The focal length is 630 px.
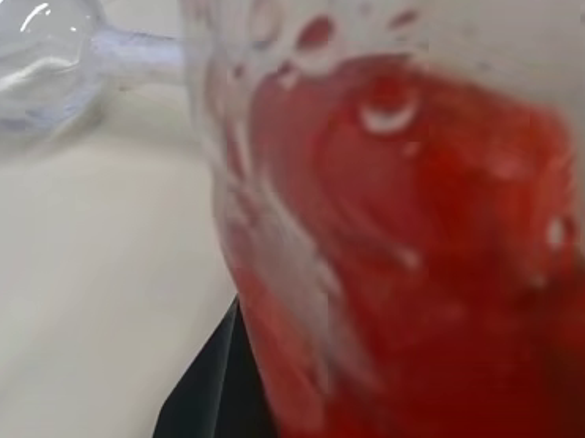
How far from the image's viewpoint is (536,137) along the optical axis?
0.170 m

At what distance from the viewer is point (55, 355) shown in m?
0.150

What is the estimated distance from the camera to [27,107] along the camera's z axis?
19.8 cm

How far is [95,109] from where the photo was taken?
0.752ft

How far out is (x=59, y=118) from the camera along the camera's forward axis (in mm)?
201

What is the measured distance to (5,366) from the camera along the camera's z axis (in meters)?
0.148

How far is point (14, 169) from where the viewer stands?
207mm

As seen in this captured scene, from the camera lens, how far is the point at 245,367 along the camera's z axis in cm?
7.0

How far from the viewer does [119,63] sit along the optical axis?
0.189 m
